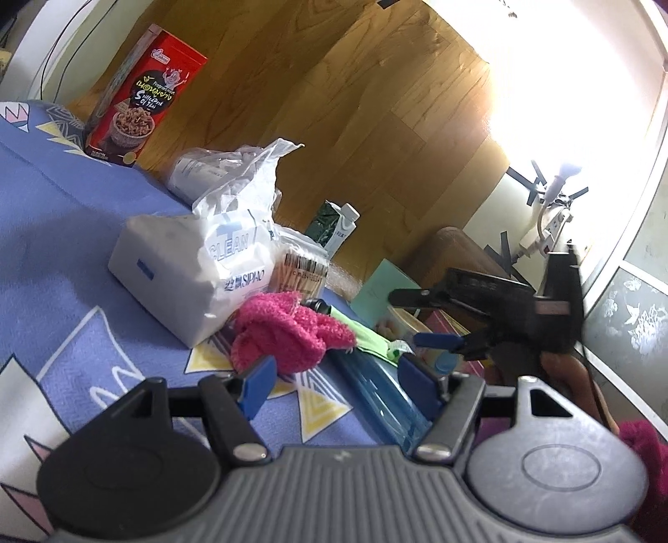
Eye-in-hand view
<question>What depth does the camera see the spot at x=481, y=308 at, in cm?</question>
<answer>Depth: 23.9 cm.</answer>
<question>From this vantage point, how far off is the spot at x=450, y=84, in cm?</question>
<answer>Depth: 46.4 cm.</answer>
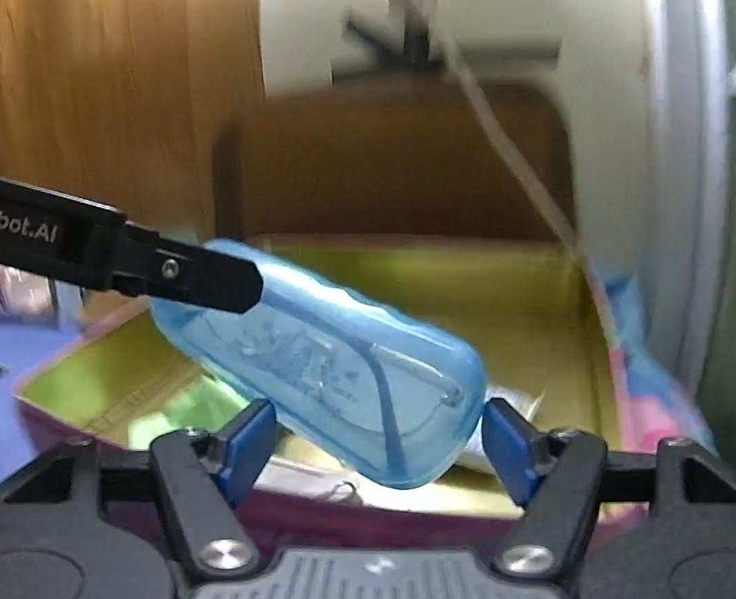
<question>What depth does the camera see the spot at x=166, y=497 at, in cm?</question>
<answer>Depth: 7.0 cm.</answer>
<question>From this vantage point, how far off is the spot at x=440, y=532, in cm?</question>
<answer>Depth: 15.1 cm.</answer>
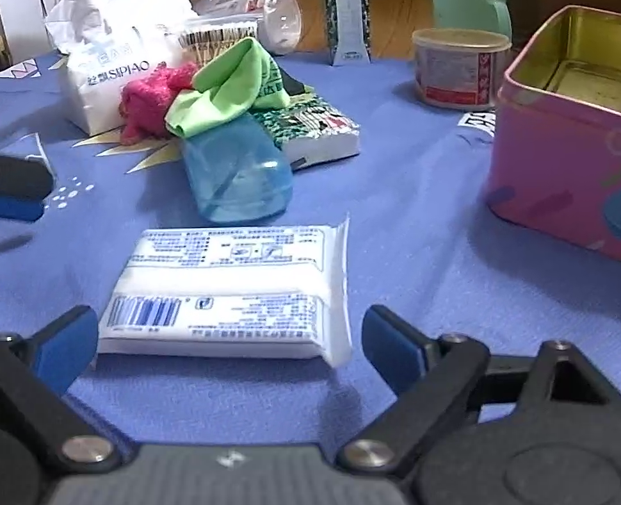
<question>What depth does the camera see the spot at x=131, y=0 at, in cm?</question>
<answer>Depth: 37.6 cm.</answer>
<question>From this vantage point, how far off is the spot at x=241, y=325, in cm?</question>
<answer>Depth: 17.2 cm.</answer>
